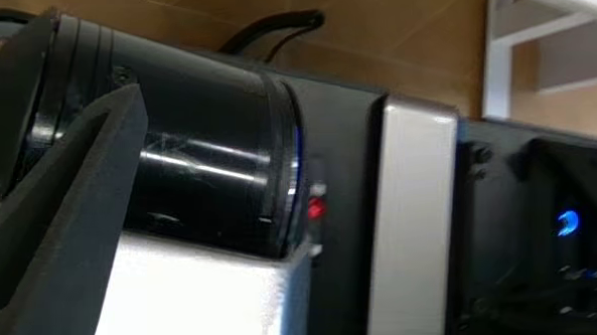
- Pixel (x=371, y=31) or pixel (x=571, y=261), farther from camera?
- Pixel (x=371, y=31).
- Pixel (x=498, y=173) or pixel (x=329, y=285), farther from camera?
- Pixel (x=498, y=173).
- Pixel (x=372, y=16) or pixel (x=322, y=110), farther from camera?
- Pixel (x=372, y=16).
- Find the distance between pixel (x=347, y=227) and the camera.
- Roughly 36.4 cm.
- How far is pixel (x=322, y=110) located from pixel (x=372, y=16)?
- Roughly 86.2 cm.
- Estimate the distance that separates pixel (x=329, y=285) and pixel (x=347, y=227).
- Roughly 3.3 cm.
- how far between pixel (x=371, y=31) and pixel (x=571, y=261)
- Roughly 81.9 cm.
